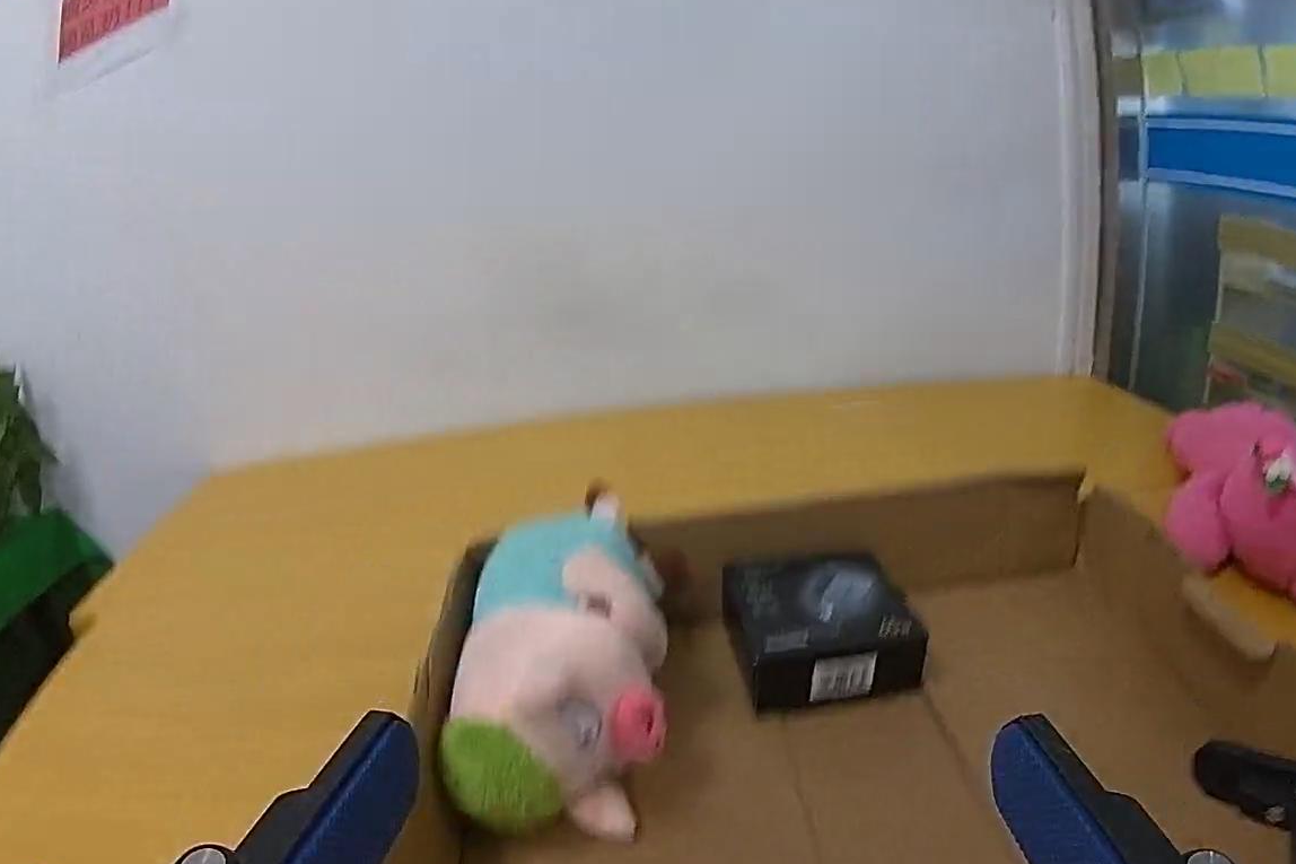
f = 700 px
**The black product box located at (819,630) width in mm? Answer in a sentence.**
For the black product box located at (819,630), the width is 105 mm.

**Where along the depth axis is the pink plush located at (1258,503), counting from the camera in mm? Answer in a sentence.**
The z-distance from the camera to the pink plush located at (1258,503) is 415 mm.

**distance from camera to the pig plush located at (555,696) in mm? Answer in a sentence.**
The estimated depth of the pig plush located at (555,696) from the camera is 286 mm.

